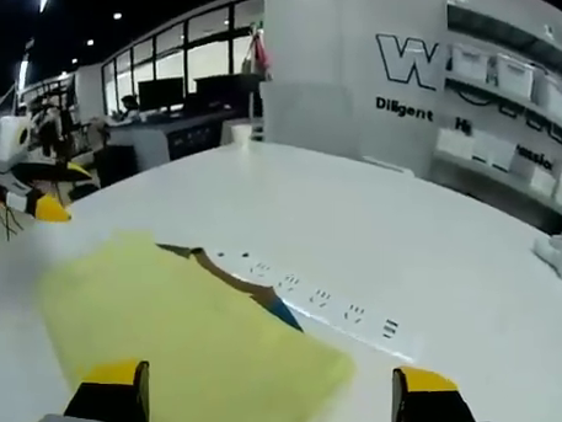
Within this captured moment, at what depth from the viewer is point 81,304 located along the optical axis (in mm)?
226

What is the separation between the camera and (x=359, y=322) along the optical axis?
0.241m

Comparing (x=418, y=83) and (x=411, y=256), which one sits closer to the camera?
(x=411, y=256)

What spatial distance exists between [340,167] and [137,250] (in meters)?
0.555

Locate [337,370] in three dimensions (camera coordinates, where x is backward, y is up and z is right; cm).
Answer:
(-18.9, -13.5, 5.1)

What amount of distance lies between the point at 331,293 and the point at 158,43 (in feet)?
17.593

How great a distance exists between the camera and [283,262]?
327 millimetres

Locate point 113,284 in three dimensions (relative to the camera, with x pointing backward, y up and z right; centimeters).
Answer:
(-26.3, -8.5, -20.7)

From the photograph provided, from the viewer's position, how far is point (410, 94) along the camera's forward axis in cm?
192.6

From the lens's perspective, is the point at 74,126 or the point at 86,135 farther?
the point at 86,135

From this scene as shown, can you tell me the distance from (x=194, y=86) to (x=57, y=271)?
167.16 inches

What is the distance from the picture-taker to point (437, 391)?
64 millimetres

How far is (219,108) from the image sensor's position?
2344mm

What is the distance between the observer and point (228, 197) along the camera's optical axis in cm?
50.5

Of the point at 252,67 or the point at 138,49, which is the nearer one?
the point at 252,67

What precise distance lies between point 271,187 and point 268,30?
2.371m

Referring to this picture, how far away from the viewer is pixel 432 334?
0.222 metres

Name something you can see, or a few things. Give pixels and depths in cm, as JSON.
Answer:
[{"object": "dark template", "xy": [226, 273], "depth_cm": 30.2}, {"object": "garment", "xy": [189, 359], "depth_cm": 18.9}]
